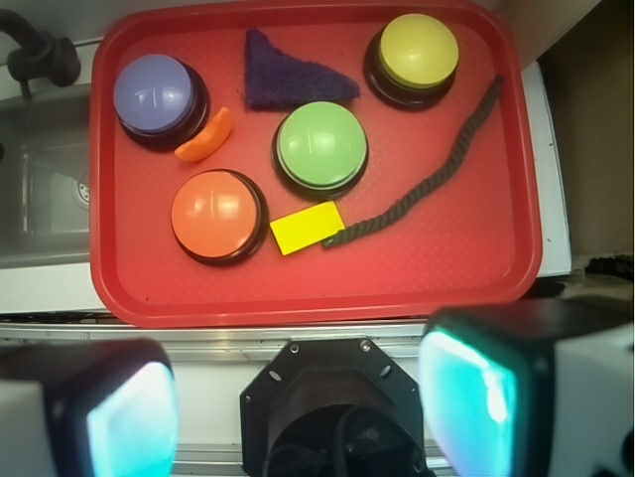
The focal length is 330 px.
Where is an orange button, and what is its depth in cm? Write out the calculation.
Position in the image: (215, 210)
Edges: (196, 259), (239, 174)
Size in pixels = √((239 - 196)² + (259 - 174)²) = 95 px
Actual size ≈ 8.1 cm
Distance = focal length · actual size / size in pixels = 330 · 8.1 / 95 = 28.1 cm
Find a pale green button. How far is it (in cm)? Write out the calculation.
Position in the image: (321, 145)
Edges: (288, 114), (353, 184)
Size in pixels = √((353 - 288)² + (184 - 114)²) = 96 px
Actual size ≈ 8.2 cm
Distance = focal length · actual size / size in pixels = 330 · 8.2 / 96 = 28.2 cm
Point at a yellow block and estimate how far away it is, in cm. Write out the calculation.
Position in the image: (307, 228)
Edges: (276, 239), (340, 214)
Size in pixels = √((340 - 276)² + (239 - 214)²) = 69 px
Actual size ≈ 6.4 cm
Distance = focal length · actual size / size in pixels = 330 · 6.4 / 69 = 30.6 cm
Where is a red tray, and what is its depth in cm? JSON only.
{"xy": [446, 258], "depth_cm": 30.6}
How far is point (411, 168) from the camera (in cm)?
31.0
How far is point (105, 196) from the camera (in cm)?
29.7
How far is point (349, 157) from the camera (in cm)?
28.0
